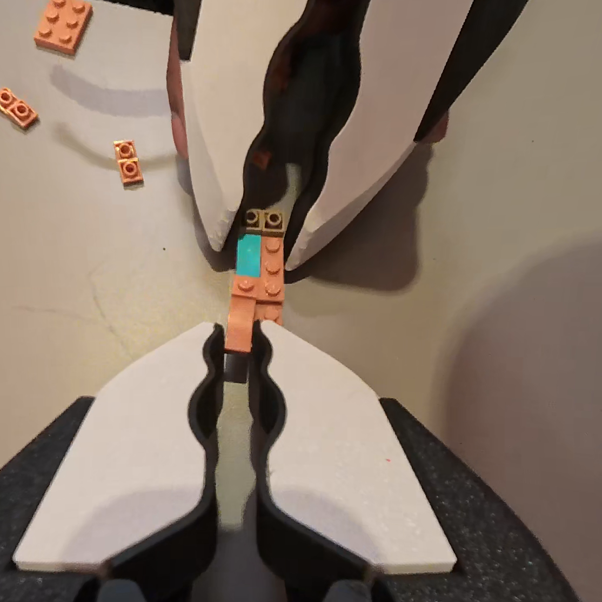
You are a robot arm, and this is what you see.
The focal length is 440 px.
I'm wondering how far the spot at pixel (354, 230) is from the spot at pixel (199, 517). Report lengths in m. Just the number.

0.139

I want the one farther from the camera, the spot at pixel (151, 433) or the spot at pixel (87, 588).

spot at pixel (151, 433)

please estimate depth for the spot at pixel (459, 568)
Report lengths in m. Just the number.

0.061

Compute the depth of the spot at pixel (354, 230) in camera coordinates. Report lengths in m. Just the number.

0.183

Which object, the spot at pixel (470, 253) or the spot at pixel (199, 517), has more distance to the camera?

spot at pixel (470, 253)

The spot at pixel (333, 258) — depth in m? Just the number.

0.177

